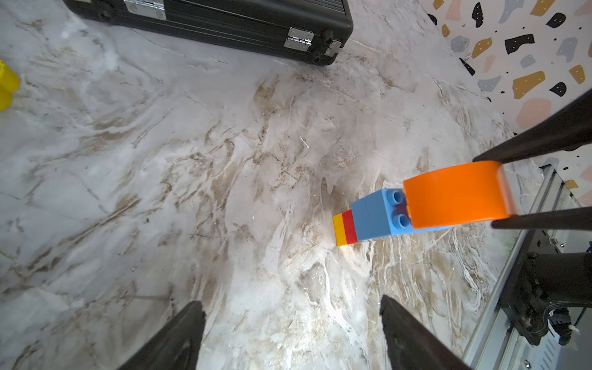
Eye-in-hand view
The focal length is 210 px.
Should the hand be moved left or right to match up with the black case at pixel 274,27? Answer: To line up with the black case at pixel 274,27, the gripper must shift left.
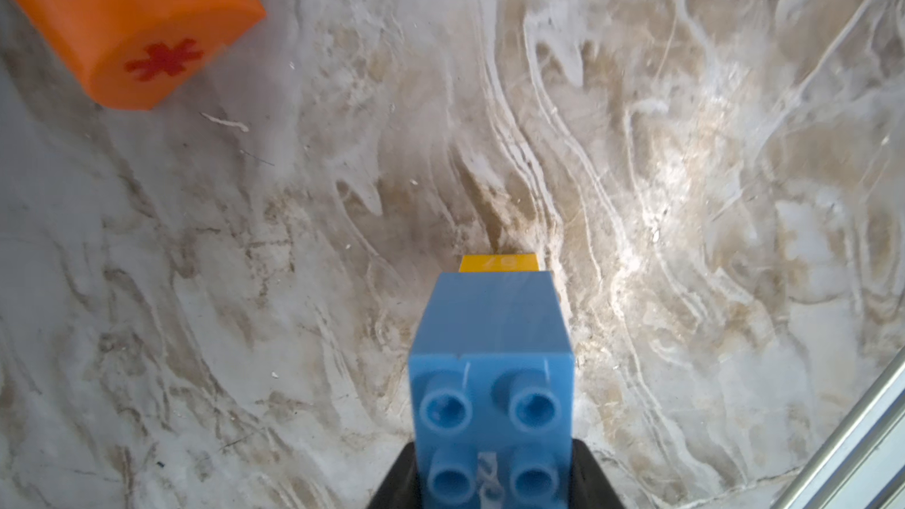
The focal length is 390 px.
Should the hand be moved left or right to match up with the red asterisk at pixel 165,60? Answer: To line up with the red asterisk at pixel 165,60, the gripper must shift left.
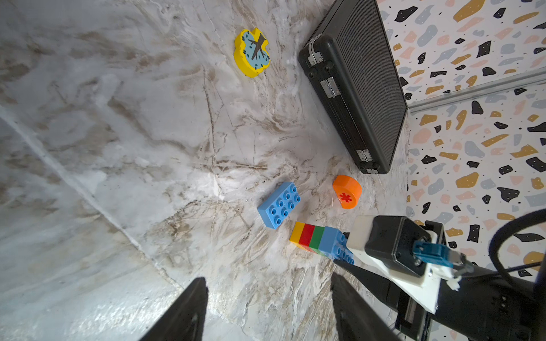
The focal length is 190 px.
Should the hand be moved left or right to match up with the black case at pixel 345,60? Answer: To line up with the black case at pixel 345,60, the gripper must shift right.
